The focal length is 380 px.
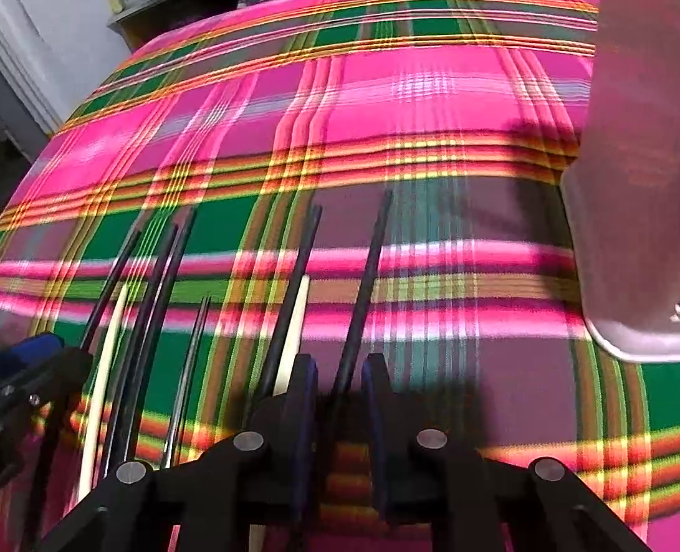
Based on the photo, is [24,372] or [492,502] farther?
[24,372]

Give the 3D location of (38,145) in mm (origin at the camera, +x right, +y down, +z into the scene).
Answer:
(-1521, -655, 1406)

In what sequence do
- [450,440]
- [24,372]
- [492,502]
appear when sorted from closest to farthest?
[492,502], [450,440], [24,372]

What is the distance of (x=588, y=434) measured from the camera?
97 mm

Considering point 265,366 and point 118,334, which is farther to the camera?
point 118,334

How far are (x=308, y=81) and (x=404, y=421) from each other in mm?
230

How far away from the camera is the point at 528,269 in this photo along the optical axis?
133 mm

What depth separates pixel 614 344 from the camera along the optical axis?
108mm

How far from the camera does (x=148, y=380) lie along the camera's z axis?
0.144m

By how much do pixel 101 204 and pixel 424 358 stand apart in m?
0.225

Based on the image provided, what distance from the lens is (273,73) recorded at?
25.9cm

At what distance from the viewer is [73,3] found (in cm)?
74.7

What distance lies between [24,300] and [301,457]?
0.238m

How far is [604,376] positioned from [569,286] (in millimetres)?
37

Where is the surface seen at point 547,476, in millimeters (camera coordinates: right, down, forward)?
(43, 42, 63)

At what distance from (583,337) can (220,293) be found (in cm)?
14.5

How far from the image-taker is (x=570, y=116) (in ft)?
0.565

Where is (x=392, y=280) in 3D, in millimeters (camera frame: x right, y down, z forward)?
(20, 2, 144)

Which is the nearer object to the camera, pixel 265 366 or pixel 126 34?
pixel 265 366

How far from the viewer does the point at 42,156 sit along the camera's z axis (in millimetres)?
315

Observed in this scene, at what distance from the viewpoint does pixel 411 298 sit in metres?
0.139

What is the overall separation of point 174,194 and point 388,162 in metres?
0.123

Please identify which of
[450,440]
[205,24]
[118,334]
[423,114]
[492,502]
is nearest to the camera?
[492,502]
